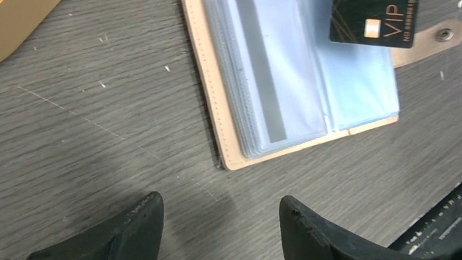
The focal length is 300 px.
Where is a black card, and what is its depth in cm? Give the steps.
Location: (372, 19)
Edge pixels: (332, 15), (415, 22)
Span in the image = √((415 - 332)² + (22 - 15)²) = 83 px
Actual span ≈ 4.8 cm
Distance from the camera = focal length × actual span / span in the image = 300 × 4.8 / 83 = 17.3 cm
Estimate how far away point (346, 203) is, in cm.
21.1
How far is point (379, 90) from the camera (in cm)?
21.2
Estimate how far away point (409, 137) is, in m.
0.245
